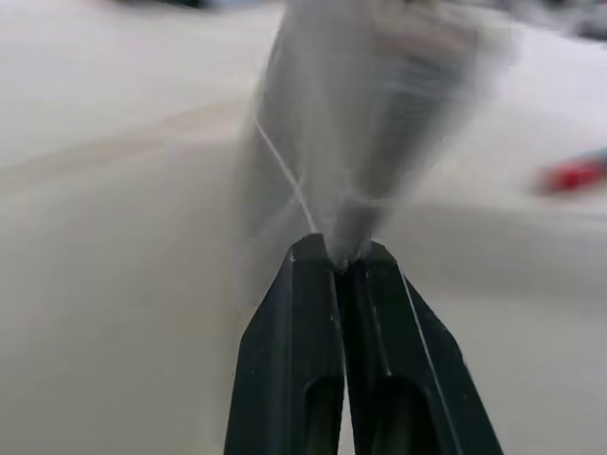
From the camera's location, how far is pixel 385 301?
68mm

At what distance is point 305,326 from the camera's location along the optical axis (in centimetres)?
6.4

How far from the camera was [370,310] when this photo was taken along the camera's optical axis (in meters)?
0.067

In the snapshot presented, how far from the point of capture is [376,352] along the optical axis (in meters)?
0.062

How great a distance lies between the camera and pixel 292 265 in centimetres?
7.3

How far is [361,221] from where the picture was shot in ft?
0.249

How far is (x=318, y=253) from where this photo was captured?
0.248ft

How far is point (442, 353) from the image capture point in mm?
63

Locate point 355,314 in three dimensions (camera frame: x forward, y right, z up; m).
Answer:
(0.069, 0.008, -0.014)

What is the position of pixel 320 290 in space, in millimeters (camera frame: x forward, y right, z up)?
(69, 3, -10)

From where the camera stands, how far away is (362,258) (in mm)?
75

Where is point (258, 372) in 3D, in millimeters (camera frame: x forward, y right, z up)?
(60, -6, -21)
